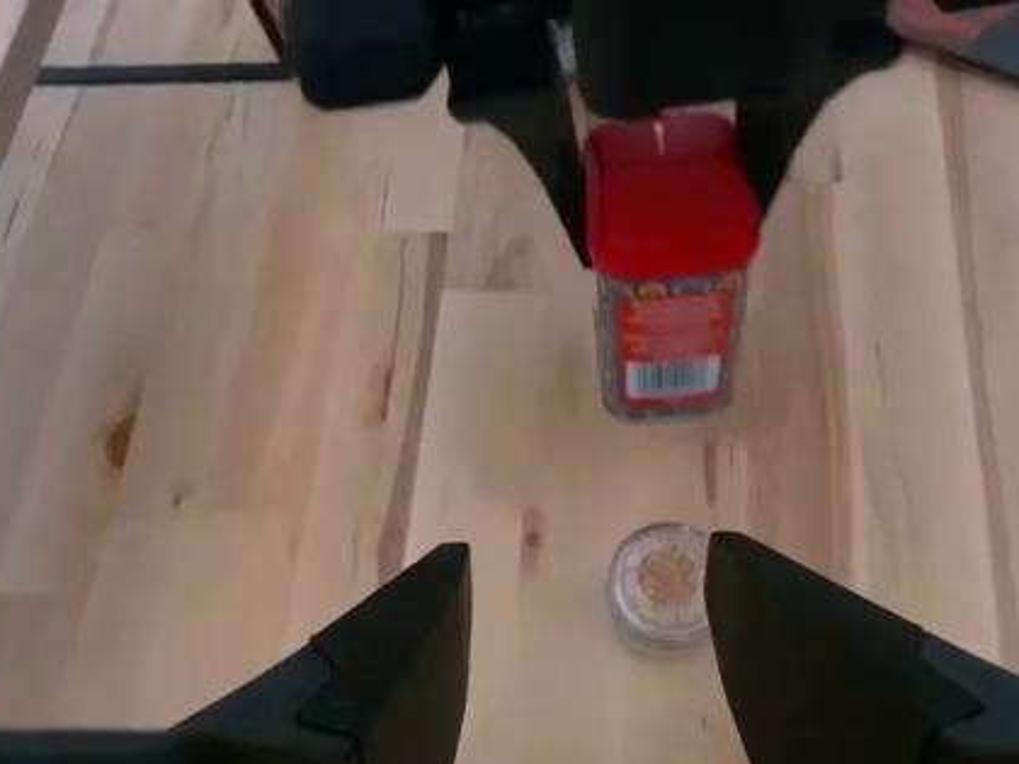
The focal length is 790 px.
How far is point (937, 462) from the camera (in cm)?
30.5
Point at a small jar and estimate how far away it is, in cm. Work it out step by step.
Location: (673, 217)
Opposite edges: (598, 272), (748, 260)
Apparent size = √((748 − 598)² + (272 − 260)²) = 150 px
Actual size ≈ 4.2 cm
Distance = focal length × actual size ÷ apparent size = 790 × 4.2 ÷ 150 = 22.1 cm
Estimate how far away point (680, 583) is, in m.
0.239
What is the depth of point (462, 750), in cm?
28.7
